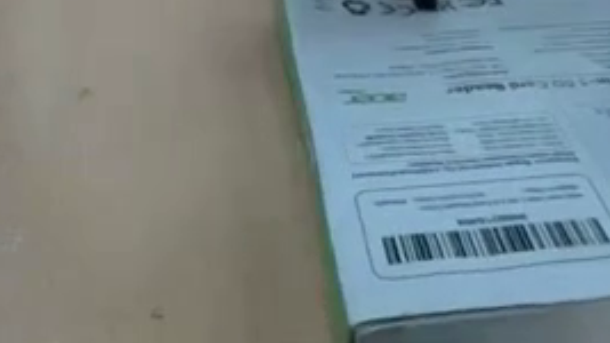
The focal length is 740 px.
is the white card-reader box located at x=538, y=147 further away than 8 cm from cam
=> yes
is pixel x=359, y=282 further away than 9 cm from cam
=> yes
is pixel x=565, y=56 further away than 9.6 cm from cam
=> yes
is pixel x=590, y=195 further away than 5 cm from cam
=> yes
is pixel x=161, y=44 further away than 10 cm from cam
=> yes
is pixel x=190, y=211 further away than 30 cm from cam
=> no
